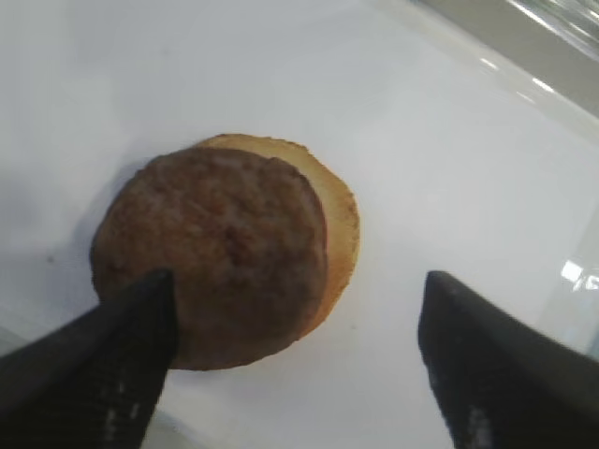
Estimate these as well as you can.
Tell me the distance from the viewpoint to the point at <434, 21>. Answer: 22.2cm
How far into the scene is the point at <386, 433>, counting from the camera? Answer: 22.3cm
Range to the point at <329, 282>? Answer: 19.9cm
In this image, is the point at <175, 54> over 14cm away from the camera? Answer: yes
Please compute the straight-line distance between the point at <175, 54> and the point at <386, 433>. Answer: 20.4cm
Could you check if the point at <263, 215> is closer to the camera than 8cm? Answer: no
